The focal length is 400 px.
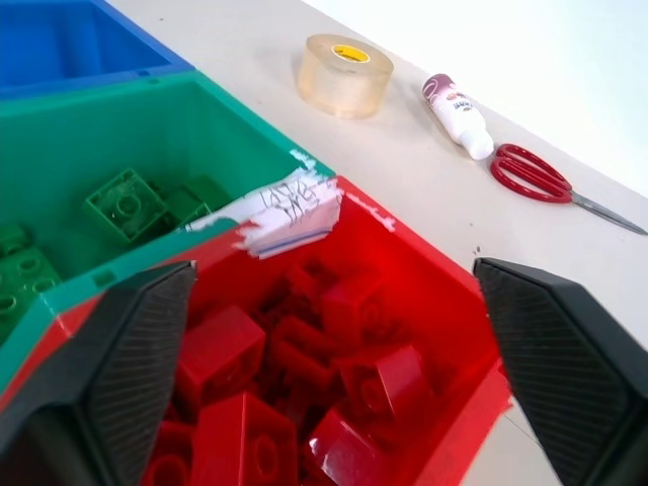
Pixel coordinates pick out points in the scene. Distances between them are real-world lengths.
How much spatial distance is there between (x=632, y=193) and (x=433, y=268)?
442mm

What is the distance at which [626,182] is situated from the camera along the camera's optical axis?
49.7cm

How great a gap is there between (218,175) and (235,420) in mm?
175

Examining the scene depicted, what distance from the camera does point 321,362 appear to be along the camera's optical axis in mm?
183

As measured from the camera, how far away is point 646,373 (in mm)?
58

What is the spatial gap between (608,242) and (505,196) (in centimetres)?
10.7

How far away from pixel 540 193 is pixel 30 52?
0.458 m

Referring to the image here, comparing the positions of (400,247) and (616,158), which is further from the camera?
(616,158)

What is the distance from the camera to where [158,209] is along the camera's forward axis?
0.771 feet

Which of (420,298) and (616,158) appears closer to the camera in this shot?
(420,298)

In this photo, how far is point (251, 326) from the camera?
162 mm

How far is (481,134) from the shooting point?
435 mm

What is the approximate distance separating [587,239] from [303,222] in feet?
1.097

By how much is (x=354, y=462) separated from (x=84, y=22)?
329mm

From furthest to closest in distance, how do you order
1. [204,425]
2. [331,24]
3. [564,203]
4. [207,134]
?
1. [331,24]
2. [564,203]
3. [207,134]
4. [204,425]

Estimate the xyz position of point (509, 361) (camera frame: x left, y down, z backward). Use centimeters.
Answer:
(-4.1, 2.6, -8.6)

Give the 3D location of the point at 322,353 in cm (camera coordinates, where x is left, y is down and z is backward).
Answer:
(-0.2, 5.3, -18.8)

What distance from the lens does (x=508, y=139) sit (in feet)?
1.660

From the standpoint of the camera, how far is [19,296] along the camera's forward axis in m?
0.182

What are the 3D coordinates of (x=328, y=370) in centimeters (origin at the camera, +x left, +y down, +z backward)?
(-0.5, 5.7, -18.0)

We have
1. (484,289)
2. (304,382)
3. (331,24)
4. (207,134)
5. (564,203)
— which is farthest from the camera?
(331,24)

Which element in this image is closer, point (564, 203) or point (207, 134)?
point (207, 134)

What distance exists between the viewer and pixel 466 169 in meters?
0.425
